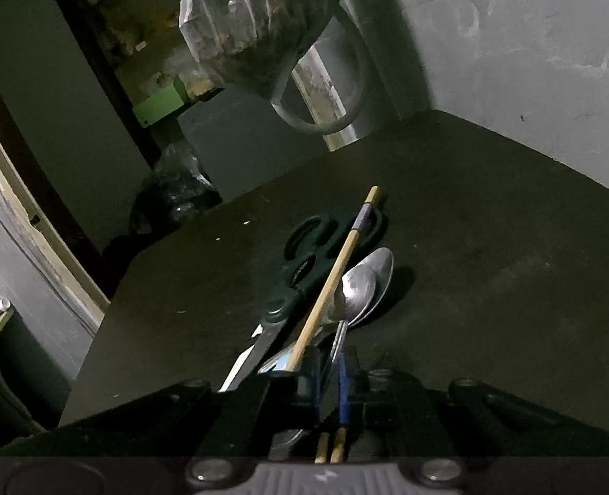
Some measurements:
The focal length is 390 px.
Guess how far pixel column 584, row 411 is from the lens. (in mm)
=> ~114 millimetres
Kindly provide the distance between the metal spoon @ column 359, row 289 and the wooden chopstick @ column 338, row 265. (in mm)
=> ~35 millimetres
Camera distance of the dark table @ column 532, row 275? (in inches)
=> ~7.3 inches
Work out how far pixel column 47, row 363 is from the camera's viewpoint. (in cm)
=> ~96.5 centimetres
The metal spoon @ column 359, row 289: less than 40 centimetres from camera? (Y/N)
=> Y
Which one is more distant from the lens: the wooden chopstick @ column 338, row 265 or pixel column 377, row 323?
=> The wooden chopstick @ column 338, row 265
